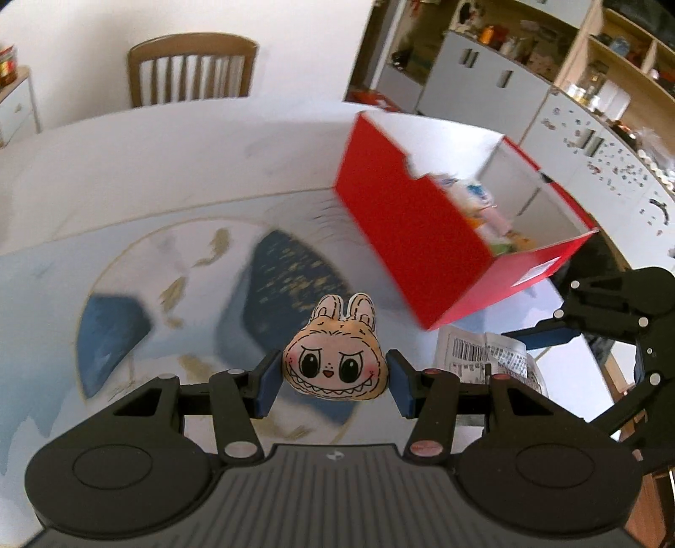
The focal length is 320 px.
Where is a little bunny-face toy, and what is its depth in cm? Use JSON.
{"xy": [333, 358], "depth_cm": 13.1}
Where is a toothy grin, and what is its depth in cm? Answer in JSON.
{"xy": [296, 377], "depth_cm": 13.3}
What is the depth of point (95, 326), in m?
0.201
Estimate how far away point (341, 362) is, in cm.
13.0
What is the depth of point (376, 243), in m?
0.318
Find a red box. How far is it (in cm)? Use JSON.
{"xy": [444, 269], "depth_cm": 24.1}
